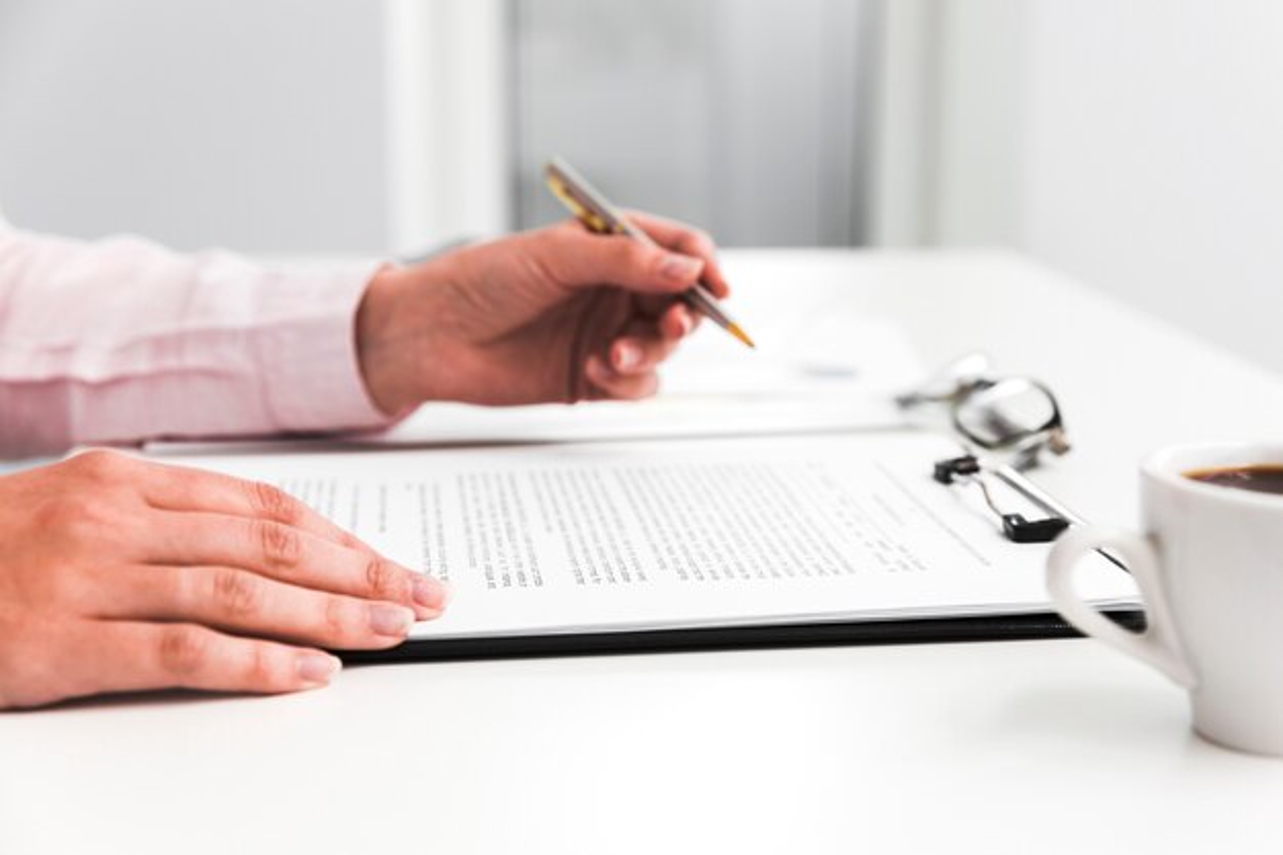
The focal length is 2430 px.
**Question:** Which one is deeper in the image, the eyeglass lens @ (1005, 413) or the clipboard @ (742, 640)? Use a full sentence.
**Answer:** Of the clipboard @ (742, 640) and the eyeglass lens @ (1005, 413), the one farther from the camera is the eyeglass lens.

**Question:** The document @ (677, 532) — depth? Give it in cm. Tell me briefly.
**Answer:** The depth of the document @ (677, 532) is 78.3 centimetres.

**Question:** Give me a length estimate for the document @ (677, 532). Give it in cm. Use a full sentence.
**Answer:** In the real world, the longest dimension of the document @ (677, 532) is about 30.4 centimetres.

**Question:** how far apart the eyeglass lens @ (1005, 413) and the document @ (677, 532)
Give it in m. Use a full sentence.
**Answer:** The Euclidean distance from the eyeglass lens @ (1005, 413) to the document @ (677, 532) measures 0.167 metres.

